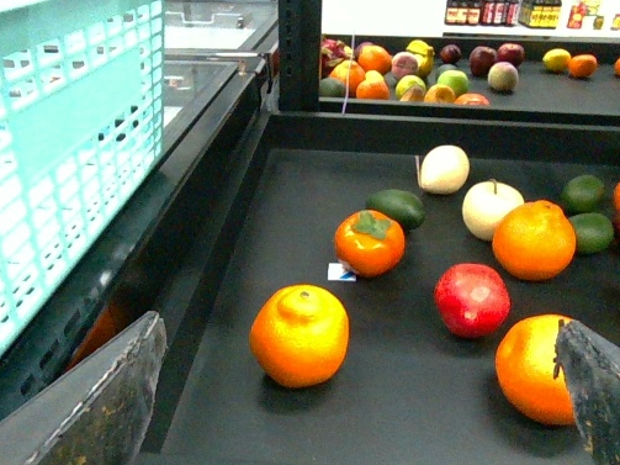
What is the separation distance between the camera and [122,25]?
1.366 feet

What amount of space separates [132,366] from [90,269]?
351 mm

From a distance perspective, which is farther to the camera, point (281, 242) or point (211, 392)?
point (281, 242)

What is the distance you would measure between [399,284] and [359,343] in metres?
0.125

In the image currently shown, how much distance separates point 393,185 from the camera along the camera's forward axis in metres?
0.848

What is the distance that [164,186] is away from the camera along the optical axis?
0.537 metres

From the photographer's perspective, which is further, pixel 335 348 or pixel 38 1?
pixel 335 348

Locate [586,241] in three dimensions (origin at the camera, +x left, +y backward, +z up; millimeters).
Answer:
(-379, -667, -12)

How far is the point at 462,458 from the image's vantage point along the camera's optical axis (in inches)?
16.85

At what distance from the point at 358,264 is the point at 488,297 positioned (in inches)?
6.53

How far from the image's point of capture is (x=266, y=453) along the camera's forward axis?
1.427 feet

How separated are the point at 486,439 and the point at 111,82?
17.94 inches

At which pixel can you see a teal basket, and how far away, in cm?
[32,151], 31.8 cm

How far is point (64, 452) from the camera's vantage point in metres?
0.068

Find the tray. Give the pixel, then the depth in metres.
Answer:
[292, 423], 0.460 metres

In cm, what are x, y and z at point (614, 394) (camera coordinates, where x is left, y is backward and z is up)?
(-5.2, -8.2, -2.7)

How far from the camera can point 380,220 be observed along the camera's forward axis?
24.74 inches

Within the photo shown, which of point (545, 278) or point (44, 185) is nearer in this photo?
point (44, 185)

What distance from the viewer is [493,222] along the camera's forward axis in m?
0.675

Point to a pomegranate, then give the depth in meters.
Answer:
(473, 299), 0.518 meters
